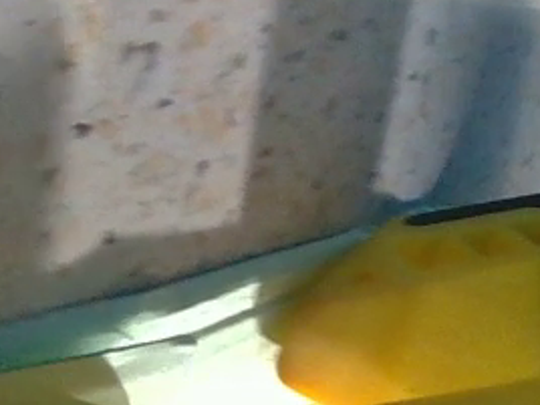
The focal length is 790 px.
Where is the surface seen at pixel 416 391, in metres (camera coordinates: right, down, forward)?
(0.024, 0.032, 0.133)

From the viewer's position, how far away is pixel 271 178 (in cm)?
11.9

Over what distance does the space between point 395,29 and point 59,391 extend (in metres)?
0.087

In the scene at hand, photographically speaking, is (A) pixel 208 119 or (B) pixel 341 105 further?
(B) pixel 341 105

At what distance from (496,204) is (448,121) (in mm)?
30

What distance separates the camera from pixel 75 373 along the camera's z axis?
0.299 ft

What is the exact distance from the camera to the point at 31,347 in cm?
8.5

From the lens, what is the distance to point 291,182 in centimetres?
12.5

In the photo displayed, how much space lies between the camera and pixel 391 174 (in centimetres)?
15.9

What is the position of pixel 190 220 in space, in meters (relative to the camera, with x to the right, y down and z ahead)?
(-0.011, 0.002, 0.104)

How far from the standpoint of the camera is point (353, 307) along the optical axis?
0.417 ft

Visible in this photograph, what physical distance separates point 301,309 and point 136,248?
0.041 m

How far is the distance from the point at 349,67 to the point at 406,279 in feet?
0.118

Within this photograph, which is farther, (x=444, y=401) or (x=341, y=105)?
(x=341, y=105)

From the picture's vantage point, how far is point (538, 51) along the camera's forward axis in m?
0.225

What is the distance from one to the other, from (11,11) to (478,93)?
0.140 meters

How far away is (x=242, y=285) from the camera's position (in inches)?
4.72

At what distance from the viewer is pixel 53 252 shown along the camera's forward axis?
84mm

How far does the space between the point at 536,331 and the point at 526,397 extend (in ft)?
0.131

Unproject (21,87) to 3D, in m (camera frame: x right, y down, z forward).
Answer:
(-0.024, -0.011, 0.074)
